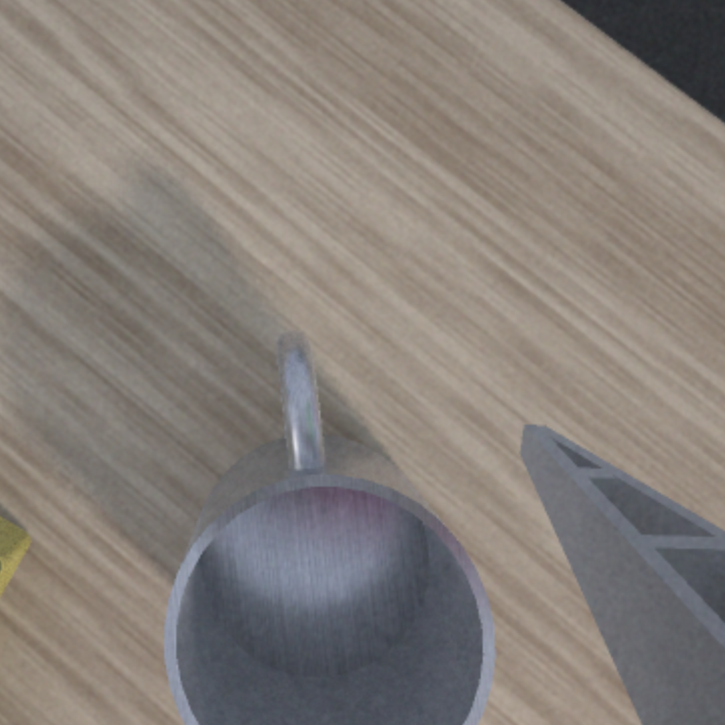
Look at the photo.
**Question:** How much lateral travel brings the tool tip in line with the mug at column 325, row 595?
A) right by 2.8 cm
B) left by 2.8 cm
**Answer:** A

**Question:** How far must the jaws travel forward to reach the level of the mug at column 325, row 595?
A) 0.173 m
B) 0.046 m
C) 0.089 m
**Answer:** C

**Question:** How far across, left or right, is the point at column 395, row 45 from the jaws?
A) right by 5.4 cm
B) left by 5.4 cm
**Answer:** A

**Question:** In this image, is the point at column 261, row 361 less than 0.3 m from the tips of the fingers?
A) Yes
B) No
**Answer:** A

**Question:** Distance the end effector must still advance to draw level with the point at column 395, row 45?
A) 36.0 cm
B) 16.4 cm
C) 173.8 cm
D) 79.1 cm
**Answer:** B

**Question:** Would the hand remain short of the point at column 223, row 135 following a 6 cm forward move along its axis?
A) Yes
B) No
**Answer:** A

